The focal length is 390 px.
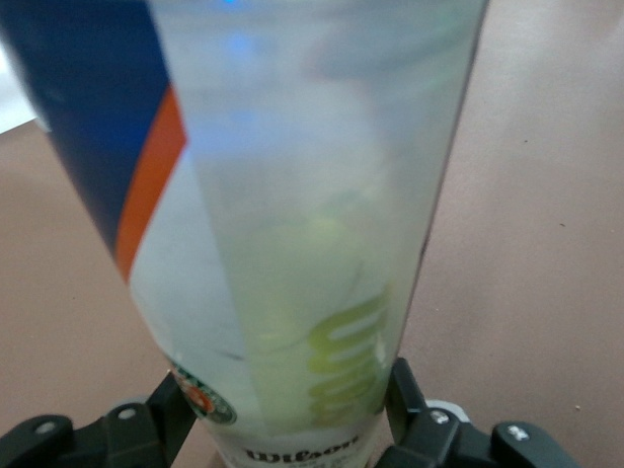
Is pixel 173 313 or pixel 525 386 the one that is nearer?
pixel 173 313

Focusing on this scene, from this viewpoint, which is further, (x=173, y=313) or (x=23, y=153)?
(x=23, y=153)

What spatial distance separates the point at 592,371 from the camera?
0.724 ft

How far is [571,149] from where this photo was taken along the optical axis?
15.51 inches

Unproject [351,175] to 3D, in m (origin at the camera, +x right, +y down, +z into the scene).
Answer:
(0.007, -0.011, 0.071)

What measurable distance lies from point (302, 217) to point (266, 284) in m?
0.016

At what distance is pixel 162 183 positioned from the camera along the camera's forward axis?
6.4cm

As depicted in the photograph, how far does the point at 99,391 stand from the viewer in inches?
8.56

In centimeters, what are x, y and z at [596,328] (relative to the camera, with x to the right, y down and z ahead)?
(17.9, 6.0, 24.1)

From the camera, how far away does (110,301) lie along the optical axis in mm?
262

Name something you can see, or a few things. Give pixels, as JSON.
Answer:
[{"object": "clear ball can", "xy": [316, 246]}]

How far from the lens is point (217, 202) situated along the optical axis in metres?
0.066

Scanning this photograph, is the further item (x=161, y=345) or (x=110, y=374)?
(x=110, y=374)

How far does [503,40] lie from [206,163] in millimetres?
724

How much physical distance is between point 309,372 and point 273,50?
7.3cm

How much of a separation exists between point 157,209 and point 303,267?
2.9 cm

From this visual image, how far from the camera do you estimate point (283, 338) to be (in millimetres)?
87

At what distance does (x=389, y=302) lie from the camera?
0.389ft
